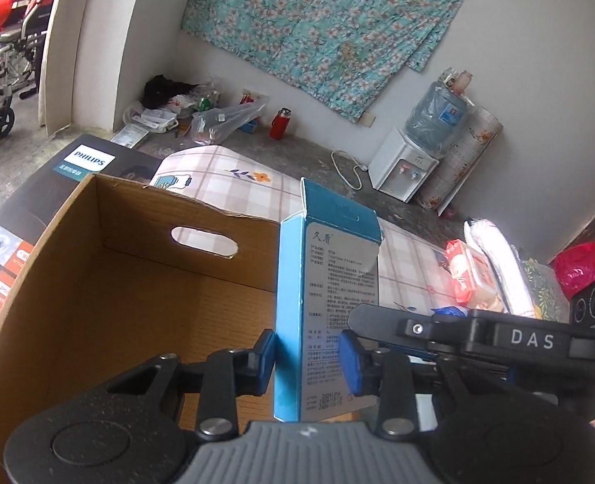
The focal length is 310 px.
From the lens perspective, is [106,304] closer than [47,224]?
Yes

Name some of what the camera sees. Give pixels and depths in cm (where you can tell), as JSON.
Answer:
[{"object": "water dispenser", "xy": [413, 164]}, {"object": "red bag", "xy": [586, 263]}, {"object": "tall box", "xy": [326, 326]}, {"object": "black bar marked DAS", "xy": [491, 334]}, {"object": "brown cardboard carton", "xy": [111, 297], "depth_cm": 30.9}]

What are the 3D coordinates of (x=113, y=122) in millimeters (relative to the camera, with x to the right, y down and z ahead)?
(-886, -589, 1228)

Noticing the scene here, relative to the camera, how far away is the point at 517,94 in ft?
4.724

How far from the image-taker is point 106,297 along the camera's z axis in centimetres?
30.5

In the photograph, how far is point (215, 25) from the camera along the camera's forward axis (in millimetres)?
1349

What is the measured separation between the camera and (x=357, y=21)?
1347mm

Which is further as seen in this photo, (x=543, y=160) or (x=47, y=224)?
(x=543, y=160)

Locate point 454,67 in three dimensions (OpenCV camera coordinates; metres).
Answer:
(0.902, -1.045, 1.435)

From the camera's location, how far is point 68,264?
25.1 centimetres

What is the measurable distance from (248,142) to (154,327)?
1457mm

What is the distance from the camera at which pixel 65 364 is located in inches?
9.25

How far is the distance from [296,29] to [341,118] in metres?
0.618

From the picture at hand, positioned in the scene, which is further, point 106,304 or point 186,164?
point 186,164

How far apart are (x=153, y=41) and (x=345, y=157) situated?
135.7cm

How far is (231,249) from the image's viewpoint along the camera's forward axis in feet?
1.258

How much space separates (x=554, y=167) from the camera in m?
1.694

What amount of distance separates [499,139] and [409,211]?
83.4 cm
